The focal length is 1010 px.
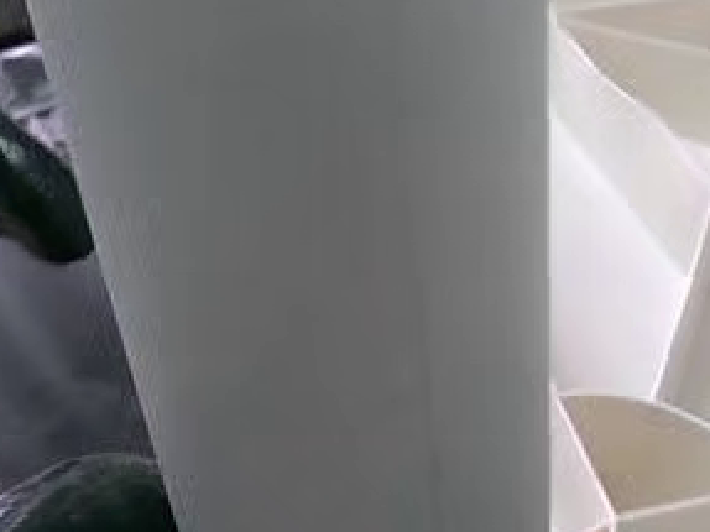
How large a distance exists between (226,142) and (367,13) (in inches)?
0.45

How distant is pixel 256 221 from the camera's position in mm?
64

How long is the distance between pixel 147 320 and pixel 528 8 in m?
0.034

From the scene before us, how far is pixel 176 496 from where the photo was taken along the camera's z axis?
8.3 cm

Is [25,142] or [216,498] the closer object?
[216,498]

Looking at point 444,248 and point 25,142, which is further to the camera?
point 25,142

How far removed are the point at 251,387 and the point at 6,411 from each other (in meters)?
0.276

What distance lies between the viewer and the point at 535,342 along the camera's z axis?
76 mm

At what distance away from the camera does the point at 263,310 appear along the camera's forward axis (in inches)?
2.65

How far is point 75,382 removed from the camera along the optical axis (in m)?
0.335

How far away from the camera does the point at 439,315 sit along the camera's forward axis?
65 millimetres

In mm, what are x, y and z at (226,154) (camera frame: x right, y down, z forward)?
(-8, -7, 63)

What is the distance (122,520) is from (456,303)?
1.32 inches

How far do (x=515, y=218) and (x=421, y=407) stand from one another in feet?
0.047

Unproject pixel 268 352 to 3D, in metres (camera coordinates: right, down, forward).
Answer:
(-0.006, 0.006, 0.069)

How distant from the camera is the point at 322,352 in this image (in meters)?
0.067

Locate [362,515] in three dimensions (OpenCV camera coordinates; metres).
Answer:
(0.001, 0.018, 0.071)

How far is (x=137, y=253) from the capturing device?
7.0 centimetres

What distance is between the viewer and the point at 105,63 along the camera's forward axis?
0.064 meters
